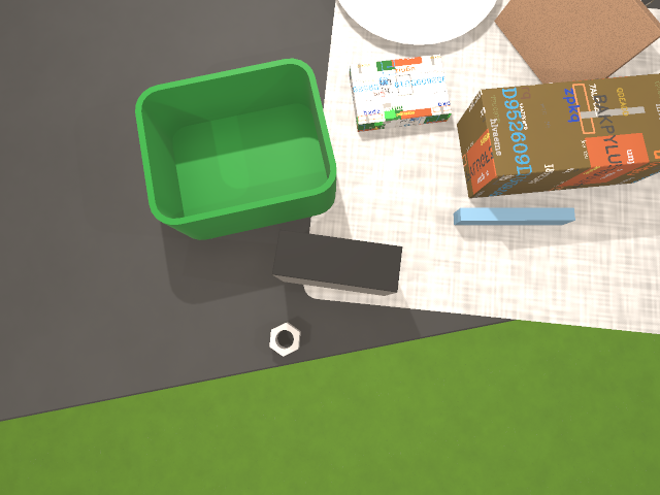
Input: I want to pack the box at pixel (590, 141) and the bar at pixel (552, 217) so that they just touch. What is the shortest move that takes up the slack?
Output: 19 mm
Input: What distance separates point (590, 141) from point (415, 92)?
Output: 199 mm
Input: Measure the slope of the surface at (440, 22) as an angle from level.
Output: 16 degrees
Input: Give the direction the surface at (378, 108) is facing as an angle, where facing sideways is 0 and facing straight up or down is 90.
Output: 90 degrees
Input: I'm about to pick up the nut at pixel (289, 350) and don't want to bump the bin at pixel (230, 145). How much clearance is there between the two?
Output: 118 mm
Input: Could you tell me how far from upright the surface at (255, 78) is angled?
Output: 0 degrees
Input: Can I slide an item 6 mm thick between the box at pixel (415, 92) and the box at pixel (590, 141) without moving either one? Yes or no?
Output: Yes
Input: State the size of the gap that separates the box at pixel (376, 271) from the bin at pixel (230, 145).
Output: 29 mm
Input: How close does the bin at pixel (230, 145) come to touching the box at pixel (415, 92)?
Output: 45 mm
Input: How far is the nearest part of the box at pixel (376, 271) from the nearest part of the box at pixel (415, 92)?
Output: 156 mm
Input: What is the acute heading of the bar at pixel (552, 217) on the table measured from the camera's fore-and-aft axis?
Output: 89 degrees
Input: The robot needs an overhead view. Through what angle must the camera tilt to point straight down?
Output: 10 degrees
